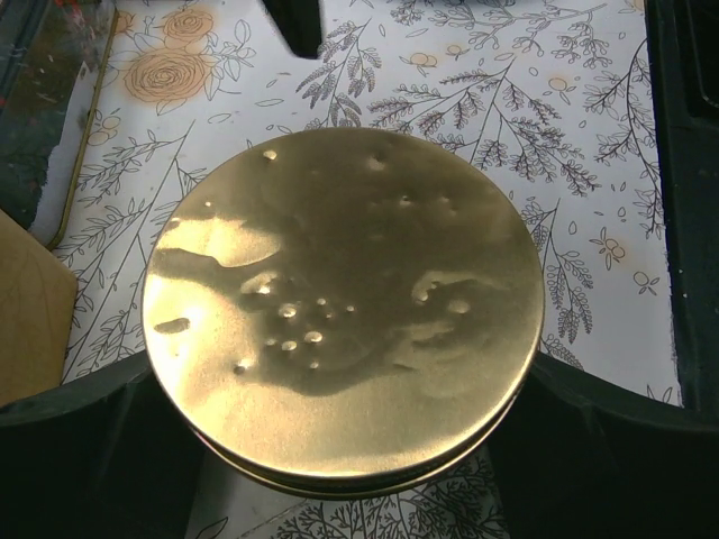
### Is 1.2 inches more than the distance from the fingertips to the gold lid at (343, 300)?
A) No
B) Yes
A) No

